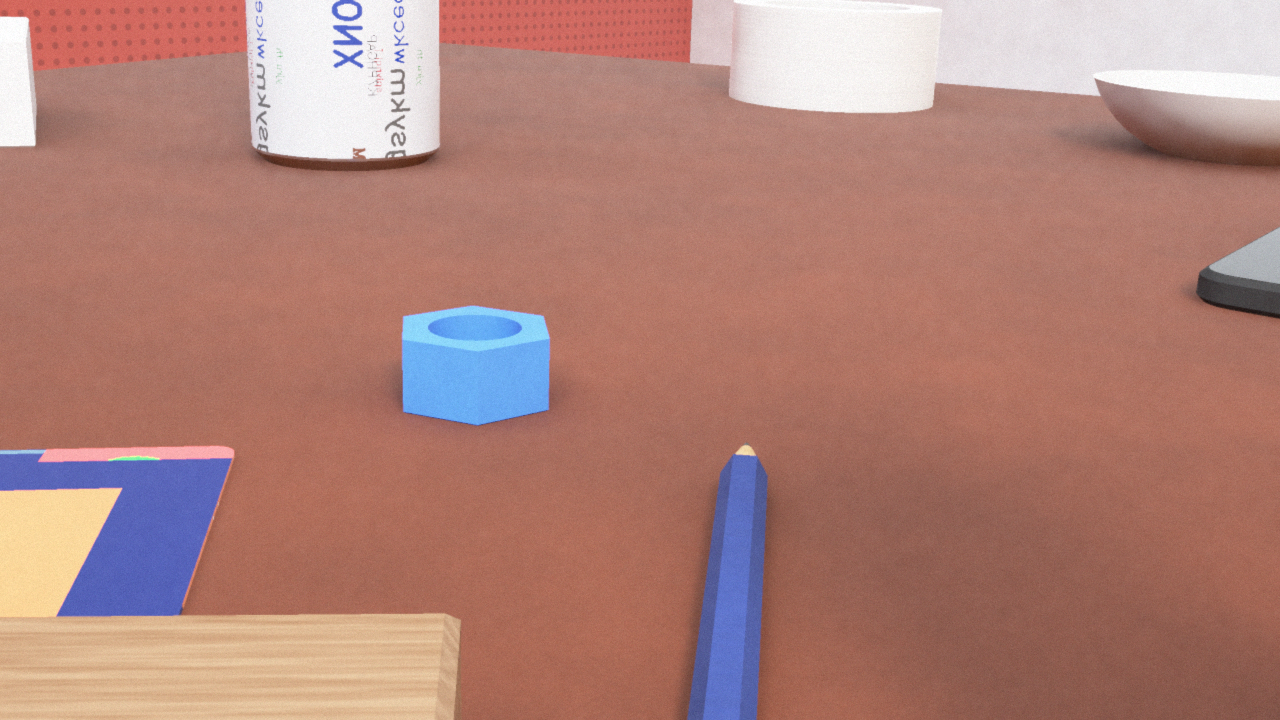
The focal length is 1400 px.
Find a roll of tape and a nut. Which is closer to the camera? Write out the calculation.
Roll of tape: pixel (834, 55), depth ≈ 67.8 cm
Nut: pixel (475, 367), depth ≈ 23.9 cm
Depths: 23.9 < 67.8
Closer to the camera: nut
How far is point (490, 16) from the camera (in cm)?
389.9
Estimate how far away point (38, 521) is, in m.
0.197
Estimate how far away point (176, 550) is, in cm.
19.0
